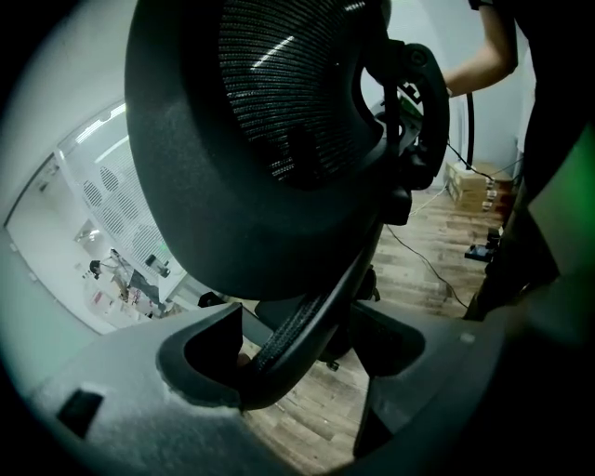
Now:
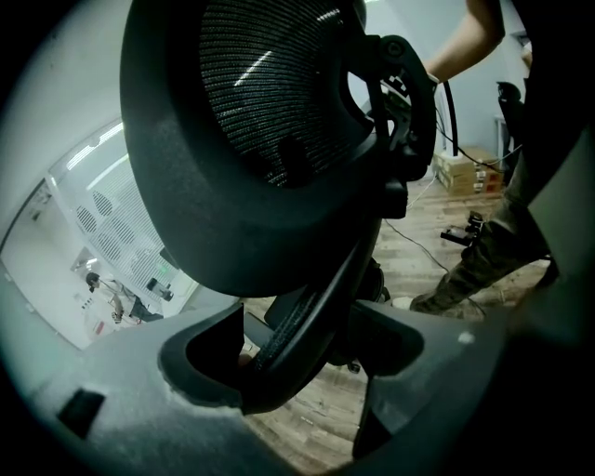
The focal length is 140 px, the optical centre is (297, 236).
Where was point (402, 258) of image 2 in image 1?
[396, 265]
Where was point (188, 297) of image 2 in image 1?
[183, 276]
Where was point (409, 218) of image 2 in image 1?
[410, 226]
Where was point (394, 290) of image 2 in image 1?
[383, 296]
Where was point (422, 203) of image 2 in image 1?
[427, 212]
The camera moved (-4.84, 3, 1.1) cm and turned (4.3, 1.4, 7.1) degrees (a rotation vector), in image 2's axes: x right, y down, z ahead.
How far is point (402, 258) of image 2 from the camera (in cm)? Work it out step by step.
Match in image 1: (396, 265)
Lens distortion: too large to triangulate
Estimated depth ≈ 99.5 cm
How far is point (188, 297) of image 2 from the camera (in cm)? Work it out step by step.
Match in image 1: (183, 276)
Lens distortion: too large to triangulate
Estimated depth ≈ 69.8 cm
